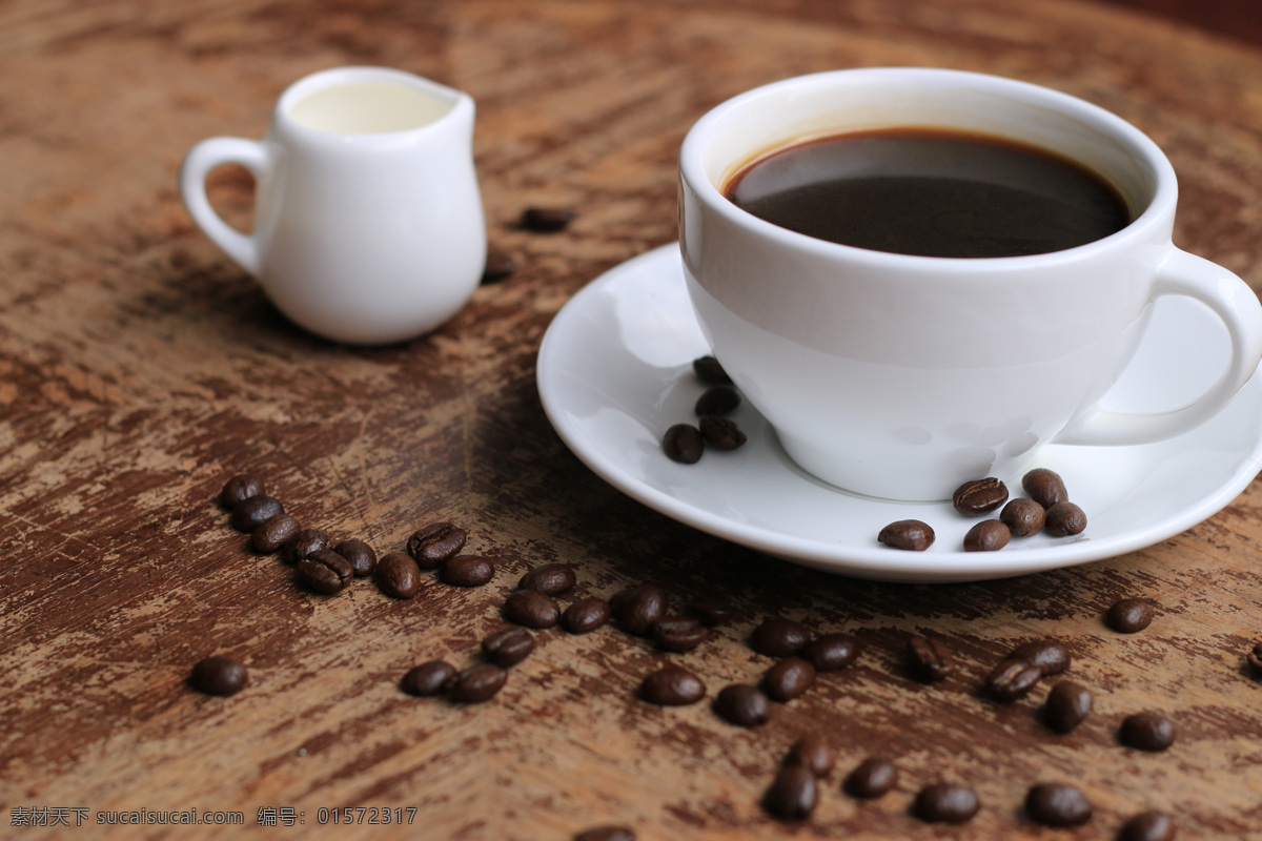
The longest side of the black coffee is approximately 3.0 inches.
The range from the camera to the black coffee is 13.9 inches.
